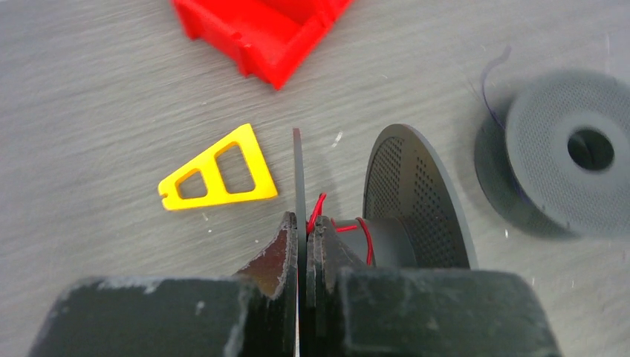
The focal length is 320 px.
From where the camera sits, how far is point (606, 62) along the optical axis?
46.2cm

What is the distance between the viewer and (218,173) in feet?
1.23

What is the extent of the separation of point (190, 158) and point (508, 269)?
0.41 m

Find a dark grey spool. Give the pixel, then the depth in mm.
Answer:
(416,193), 165 mm

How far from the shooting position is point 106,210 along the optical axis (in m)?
0.37

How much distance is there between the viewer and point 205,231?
0.37m

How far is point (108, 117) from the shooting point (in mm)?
397

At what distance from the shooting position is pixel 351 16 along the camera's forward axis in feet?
1.48

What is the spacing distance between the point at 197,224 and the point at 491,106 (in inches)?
16.16

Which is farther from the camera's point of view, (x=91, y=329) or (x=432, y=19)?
(x=432, y=19)

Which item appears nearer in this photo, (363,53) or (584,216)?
(584,216)

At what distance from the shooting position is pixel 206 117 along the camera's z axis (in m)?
0.40

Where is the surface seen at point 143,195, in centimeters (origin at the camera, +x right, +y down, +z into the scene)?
(-20.3, 2.0, 37.8)

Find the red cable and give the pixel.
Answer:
[369, 249]

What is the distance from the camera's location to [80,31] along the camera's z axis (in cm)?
42.1

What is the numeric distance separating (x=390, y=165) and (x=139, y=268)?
31.3 centimetres

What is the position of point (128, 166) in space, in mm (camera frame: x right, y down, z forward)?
(-225, -15, 384)

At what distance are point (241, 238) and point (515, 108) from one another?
347 millimetres

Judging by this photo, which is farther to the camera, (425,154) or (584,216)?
(584,216)
